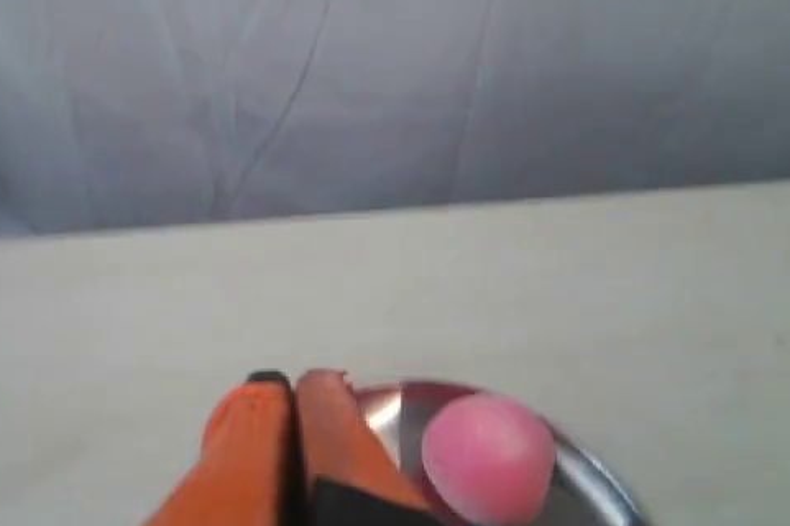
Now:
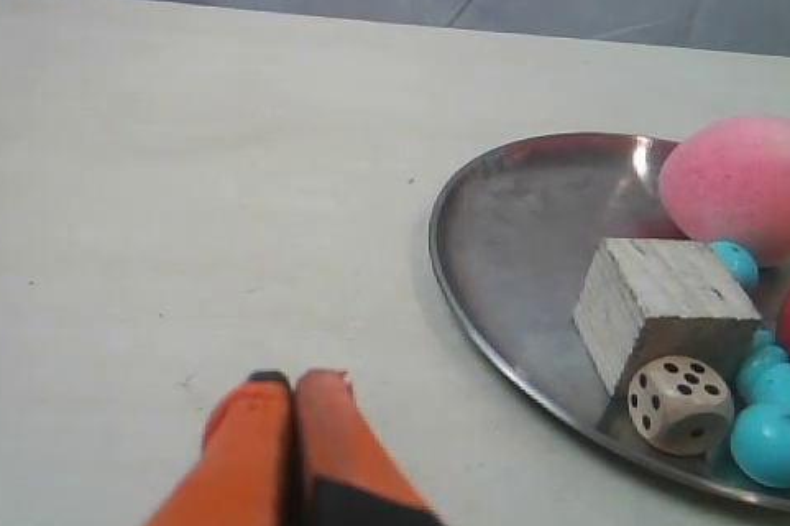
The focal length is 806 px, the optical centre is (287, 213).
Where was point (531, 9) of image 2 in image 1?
[319, 149]
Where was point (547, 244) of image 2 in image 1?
out of view
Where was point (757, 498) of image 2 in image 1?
out of view
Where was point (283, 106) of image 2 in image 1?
[85, 384]
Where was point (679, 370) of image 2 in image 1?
out of view
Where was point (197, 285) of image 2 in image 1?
out of view
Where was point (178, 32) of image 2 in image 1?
out of view
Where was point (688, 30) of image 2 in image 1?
[459, 152]
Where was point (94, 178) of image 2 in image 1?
out of view
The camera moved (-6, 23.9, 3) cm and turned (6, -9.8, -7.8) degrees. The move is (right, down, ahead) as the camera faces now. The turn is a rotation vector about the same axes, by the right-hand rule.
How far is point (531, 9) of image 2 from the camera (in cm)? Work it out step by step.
Same point in image 1: (319, 149)
Lens distortion: small
With the camera's turn undone = (319, 149) rotated by (-6, 9.8, 7.8) degrees = (462, 248)
Shift in y = 248 - 9 = 239 px
Pixels from centre = 248 - 213 = 35 px
Depth = (focal length * move down - pixels from centre * move ahead) / shift = (806 * 23.9 - 35 * 3) / 239 = (19263.4 - 105) / 239 = 19158.4 / 239 = 80.2 cm
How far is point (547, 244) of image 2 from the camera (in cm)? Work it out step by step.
Same point in image 1: out of view, so can't triangulate
Depth by eye ~ 44.0 cm
